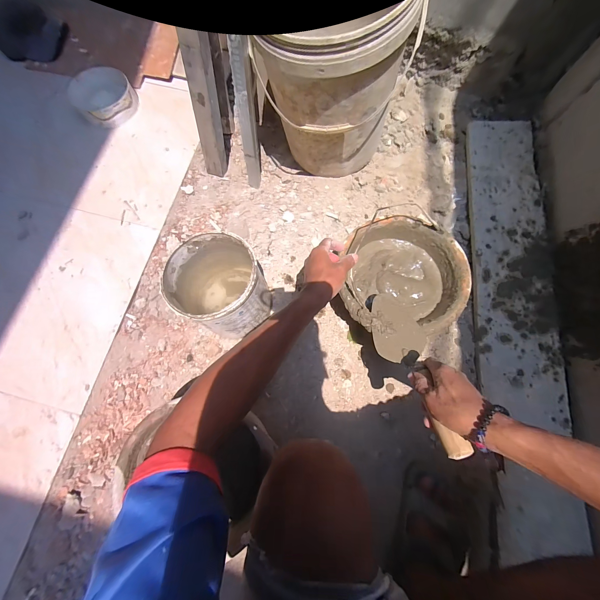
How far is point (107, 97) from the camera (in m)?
0.76
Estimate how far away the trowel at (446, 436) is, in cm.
42.8
